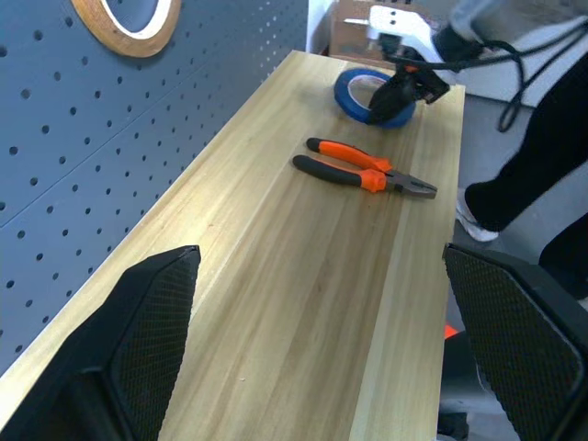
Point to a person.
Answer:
(515, 198)

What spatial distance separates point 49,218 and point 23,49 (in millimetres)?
110

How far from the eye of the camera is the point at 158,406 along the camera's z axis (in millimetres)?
72

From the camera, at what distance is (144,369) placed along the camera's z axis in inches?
2.65

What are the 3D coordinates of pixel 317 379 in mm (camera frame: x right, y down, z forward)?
(17, 118, 269)

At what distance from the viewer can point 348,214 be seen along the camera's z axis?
379 mm

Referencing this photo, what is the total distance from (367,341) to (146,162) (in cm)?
25.4

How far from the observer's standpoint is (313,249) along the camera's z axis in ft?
1.14

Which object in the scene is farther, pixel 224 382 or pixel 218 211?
pixel 218 211

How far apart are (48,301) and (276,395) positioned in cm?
18.7

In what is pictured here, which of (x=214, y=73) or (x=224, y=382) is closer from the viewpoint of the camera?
(x=224, y=382)

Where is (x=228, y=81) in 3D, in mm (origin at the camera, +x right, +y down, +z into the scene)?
(-81, -174, 446)

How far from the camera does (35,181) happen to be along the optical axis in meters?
0.24

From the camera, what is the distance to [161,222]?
356 mm

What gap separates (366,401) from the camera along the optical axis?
26.1 centimetres

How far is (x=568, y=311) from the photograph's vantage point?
0.07 metres

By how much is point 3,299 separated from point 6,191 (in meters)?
0.08
